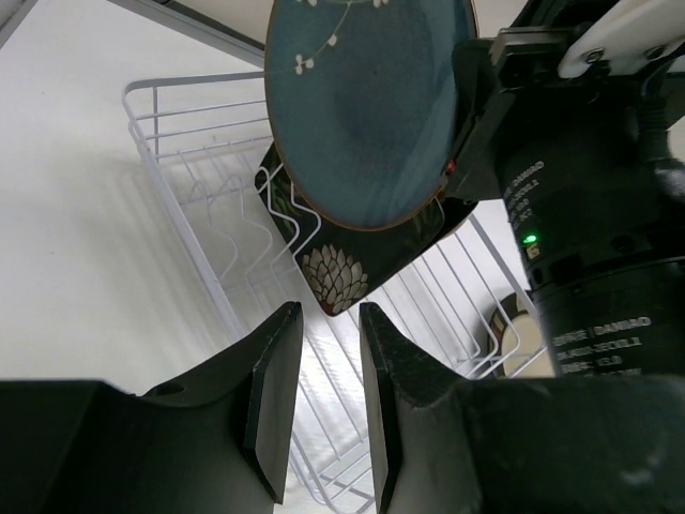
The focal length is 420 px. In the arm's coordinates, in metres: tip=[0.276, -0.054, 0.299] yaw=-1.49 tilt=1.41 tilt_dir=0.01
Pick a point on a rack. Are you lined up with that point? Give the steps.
Rack: at (187, 139)
Going straight down, the gripper lands at: (207, 419)
Offset right in the picture: about -0.070 m
Offset up in the picture: about 0.305 m
Picture right, in the arm's axes = (cos(yaw), sin(yaw)) = (cos(-1.49), sin(-1.49)) = (0.081, -0.997)
Picture up, in the arm's axes = (-sin(yaw), cos(yaw)) = (0.997, 0.081)
Move = offset right * picture right + offset up * picture up = -0.070 * (0.081, -0.997) + 0.305 * (0.997, 0.081) = (0.298, 0.094) m
Target = tip + move = (0.276, -0.054) + (0.298, 0.094) = (0.574, 0.040) m
Length of the move = sqrt(0.298^2 + 0.094^2) = 0.312 m
Lined up (within 0.02 m)? 0.312 >= 0.02, so no
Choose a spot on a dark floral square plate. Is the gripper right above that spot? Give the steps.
Dark floral square plate: at (348, 262)
Going straight down, the gripper lands at: (207, 419)
Offset right in the picture: about 0.103 m
Offset up in the picture: about 0.144 m
Picture right, in the arm's axes = (cos(yaw), sin(yaw)) = (cos(-1.49), sin(-1.49)) = (0.081, -0.997)
Picture up, in the arm's axes = (-sin(yaw), cos(yaw)) = (0.997, 0.081)
Move = offset right * picture right + offset up * picture up = 0.103 * (0.081, -0.997) + 0.144 * (0.997, 0.081) = (0.152, -0.091) m
Target = tip + move = (0.276, -0.054) + (0.152, -0.091) = (0.428, -0.145) m
Length of the move = sqrt(0.152^2 + (-0.091)^2) = 0.177 m
Lined up (within 0.02 m)? 0.177 >= 0.02, so no
